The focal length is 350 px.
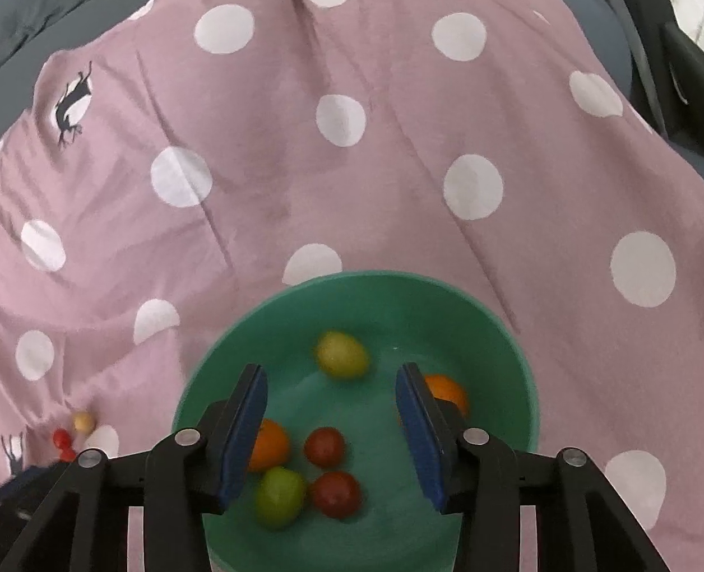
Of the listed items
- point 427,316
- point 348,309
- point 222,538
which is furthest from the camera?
point 348,309

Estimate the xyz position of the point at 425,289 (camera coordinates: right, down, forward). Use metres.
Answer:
(0.047, 0.003, 0.219)

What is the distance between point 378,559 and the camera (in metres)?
0.156

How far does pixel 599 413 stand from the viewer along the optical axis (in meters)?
0.206

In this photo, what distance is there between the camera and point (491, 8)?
0.298 m

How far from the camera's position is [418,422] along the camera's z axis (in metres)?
0.089

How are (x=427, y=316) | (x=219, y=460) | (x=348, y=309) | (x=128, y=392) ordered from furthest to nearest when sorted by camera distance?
(x=128, y=392), (x=348, y=309), (x=427, y=316), (x=219, y=460)

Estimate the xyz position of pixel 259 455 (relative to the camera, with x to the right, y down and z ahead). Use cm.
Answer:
(-5.9, 11.1, 20.1)

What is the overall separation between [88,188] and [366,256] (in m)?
0.322

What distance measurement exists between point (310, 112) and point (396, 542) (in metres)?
0.405

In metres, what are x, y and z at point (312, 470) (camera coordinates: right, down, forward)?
(-0.026, 0.128, 0.214)

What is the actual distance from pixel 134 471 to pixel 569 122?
40.2 centimetres

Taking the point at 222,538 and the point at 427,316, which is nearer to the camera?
the point at 222,538

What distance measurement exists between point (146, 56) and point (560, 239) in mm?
462

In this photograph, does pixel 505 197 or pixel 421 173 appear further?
pixel 421 173

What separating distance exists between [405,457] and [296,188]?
305mm

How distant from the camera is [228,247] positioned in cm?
37.6

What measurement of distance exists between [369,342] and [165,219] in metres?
0.256

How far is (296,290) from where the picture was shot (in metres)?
0.239

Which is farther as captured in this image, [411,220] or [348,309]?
[411,220]

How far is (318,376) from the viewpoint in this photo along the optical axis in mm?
264

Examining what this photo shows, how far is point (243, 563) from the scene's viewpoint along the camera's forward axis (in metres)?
0.128

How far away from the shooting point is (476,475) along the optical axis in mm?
67
